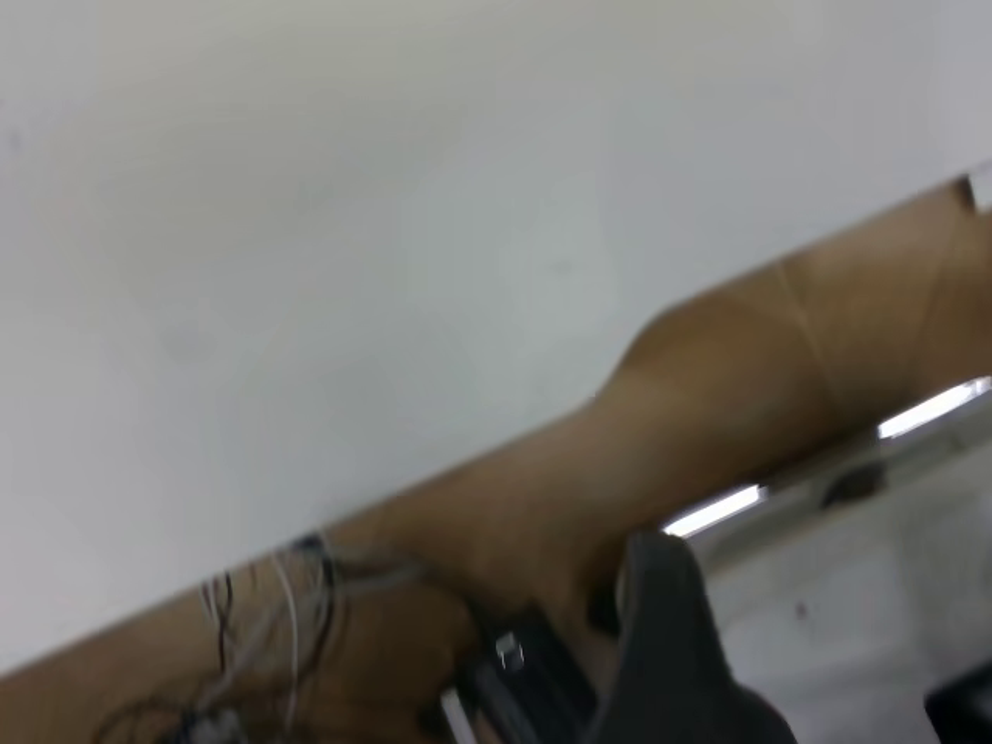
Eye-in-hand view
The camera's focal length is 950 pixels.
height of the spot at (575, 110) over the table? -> Its height is 0.0 in.
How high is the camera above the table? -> The camera is at 16.8 in.
